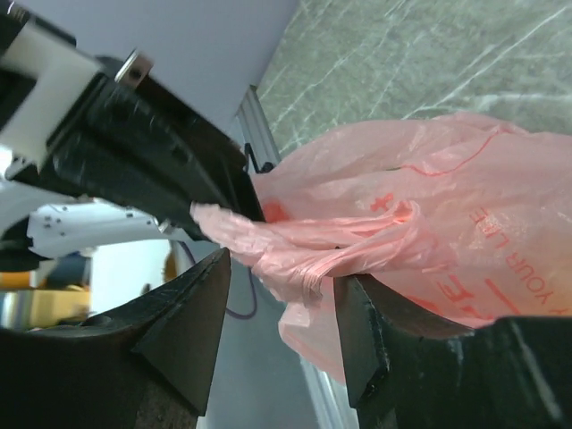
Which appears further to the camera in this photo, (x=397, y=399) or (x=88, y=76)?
(x=88, y=76)

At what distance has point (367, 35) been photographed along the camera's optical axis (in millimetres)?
414

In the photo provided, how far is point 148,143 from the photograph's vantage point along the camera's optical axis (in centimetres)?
17.2

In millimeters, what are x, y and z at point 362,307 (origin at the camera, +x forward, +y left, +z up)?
(87, -17, -23)

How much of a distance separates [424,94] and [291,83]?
0.269 metres

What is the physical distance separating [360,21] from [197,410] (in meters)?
0.452

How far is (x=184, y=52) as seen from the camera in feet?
1.964

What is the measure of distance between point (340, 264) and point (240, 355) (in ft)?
1.853

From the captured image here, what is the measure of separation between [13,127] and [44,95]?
0.020 metres

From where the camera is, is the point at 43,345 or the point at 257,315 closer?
the point at 43,345

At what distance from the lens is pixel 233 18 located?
1.886 feet

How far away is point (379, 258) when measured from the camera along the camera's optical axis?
4.82 inches

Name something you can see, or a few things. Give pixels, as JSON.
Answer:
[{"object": "bag", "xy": [313, 246]}]

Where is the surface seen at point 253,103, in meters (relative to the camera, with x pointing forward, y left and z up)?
(0.668, 0.075, 0.208)

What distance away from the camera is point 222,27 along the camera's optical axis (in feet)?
1.905

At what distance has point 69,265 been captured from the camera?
2352mm

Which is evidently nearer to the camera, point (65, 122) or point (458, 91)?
point (65, 122)

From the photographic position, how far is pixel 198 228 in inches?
7.36
